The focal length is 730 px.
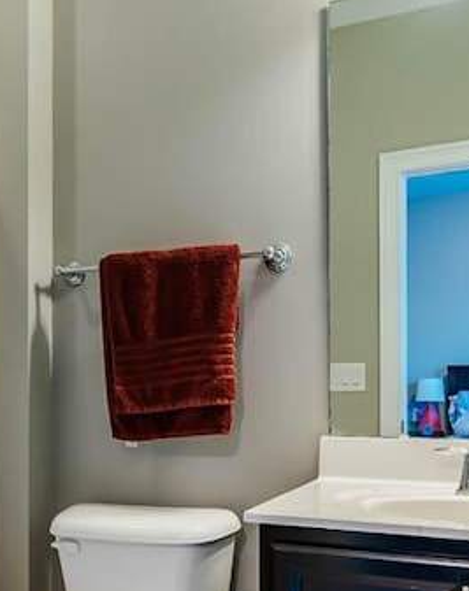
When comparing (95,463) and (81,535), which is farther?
(95,463)

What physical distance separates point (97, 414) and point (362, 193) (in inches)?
34.9

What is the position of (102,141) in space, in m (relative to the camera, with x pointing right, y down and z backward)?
(-0.37, -0.41, -2.12)

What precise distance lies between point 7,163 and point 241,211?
0.66m

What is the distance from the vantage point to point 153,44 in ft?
6.93

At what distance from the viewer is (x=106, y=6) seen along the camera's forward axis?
2186 mm

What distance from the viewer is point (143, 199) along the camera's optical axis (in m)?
2.05

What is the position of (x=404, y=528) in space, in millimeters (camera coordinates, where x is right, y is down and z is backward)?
(286, 390, -1191)

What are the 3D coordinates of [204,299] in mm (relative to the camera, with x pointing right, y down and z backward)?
(-76, 16, -1826)

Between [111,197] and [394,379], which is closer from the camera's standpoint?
[394,379]

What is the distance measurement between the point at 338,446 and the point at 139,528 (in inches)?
20.3

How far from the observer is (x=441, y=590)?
1.16 meters

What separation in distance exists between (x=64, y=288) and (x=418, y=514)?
121 centimetres

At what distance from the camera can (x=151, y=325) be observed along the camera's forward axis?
6.07 feet

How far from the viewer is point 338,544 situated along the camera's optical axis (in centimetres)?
124

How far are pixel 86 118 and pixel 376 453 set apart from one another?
3.98ft

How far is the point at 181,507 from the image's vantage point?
184 centimetres

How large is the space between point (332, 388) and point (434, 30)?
0.83 meters

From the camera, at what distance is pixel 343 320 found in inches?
70.8

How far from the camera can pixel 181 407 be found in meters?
1.78
